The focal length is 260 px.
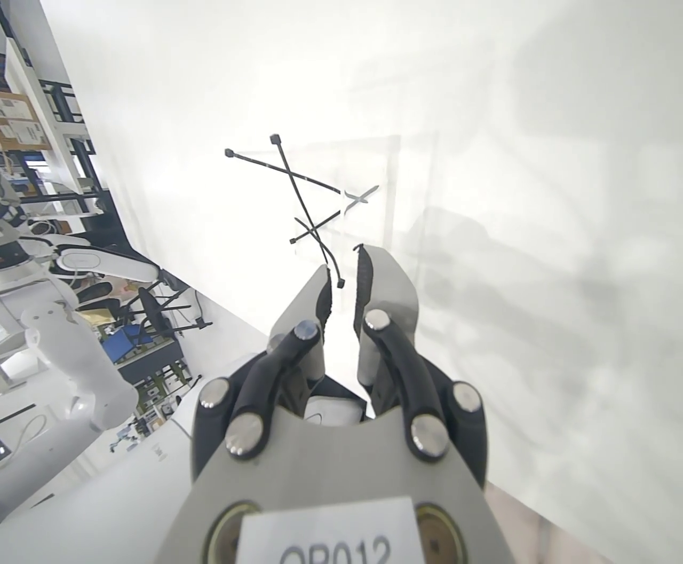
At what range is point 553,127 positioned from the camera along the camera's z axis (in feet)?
0.321

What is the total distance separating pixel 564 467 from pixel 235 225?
1.083 ft

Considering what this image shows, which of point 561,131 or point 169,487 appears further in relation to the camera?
point 169,487

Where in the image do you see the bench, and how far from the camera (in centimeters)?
(481, 133), 11.3 centimeters

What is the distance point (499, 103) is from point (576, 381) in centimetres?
13.8

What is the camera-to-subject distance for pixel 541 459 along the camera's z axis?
0.143 meters

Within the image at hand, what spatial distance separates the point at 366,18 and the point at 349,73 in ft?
0.079

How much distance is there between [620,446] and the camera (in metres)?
0.117

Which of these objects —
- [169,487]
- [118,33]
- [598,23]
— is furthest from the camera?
[169,487]

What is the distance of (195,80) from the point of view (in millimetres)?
234

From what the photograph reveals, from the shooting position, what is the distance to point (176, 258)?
447 millimetres

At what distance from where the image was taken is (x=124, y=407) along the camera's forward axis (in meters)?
0.624

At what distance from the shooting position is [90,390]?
0.569 meters

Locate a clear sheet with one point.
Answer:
[373, 170]

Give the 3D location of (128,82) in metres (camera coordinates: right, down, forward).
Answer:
(-0.303, -0.262, 0.328)

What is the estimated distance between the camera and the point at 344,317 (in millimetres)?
209

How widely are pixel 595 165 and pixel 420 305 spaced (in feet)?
0.341

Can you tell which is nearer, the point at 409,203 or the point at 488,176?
the point at 488,176

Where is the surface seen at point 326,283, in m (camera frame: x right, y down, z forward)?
(-0.008, 0.005, 0.106)
